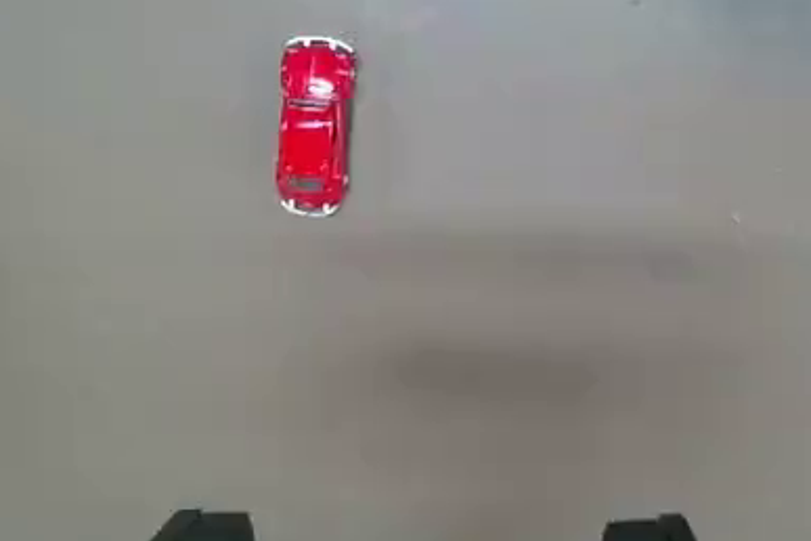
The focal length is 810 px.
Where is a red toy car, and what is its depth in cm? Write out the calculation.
Location: (319, 66)
Endpoints: (312, 215), (320, 37)
Span in the image = √((320 - 312)² + (215 - 37)²) = 178 px
True span ≈ 11.7 cm
Distance = focal length · true span / span in the image = 810 · 11.7 / 178 = 53.2 cm
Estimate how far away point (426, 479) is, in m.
0.611
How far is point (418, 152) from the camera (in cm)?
55.0
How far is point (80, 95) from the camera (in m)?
0.545
